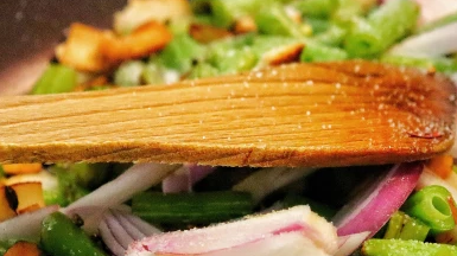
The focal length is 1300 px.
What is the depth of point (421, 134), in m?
0.31
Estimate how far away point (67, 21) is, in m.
0.39
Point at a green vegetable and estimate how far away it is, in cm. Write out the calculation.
Pixel: (191, 206)
Edges: (132, 209), (253, 205)
Size in pixels = √((253 - 132)² + (209 - 205)²) = 121 px
True size ≈ 2.9 cm
Distance from the camera = focal length · true size / size in pixels = 1300 · 2.9 / 121 = 31.2 cm
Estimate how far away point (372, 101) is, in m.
0.32
